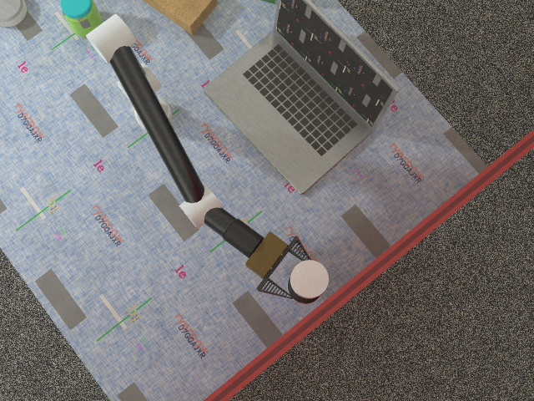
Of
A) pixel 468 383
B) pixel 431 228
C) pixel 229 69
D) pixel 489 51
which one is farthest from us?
pixel 489 51

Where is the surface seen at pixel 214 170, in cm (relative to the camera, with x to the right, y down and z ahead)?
(-11.8, -6.8, 148.0)

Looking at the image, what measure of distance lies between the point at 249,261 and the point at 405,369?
112.8 cm

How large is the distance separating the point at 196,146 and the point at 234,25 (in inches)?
12.11

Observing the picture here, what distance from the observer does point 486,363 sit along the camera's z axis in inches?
85.99

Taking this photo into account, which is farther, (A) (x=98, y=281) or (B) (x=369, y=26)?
(B) (x=369, y=26)

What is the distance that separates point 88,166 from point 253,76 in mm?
424

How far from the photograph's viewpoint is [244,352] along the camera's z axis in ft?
4.572

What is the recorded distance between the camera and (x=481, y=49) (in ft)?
7.957

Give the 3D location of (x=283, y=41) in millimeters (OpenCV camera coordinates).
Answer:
(38, -368, 1534)

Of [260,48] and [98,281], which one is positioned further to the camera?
[260,48]

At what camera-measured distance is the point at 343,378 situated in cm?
217.4

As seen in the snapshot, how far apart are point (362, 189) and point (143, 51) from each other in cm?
59.7

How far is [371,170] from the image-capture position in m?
1.479

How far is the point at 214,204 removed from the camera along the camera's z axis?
1283 mm

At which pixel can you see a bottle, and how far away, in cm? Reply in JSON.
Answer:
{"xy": [308, 281], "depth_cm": 119.0}

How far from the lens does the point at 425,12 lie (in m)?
2.457

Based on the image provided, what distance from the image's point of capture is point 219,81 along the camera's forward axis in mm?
1512
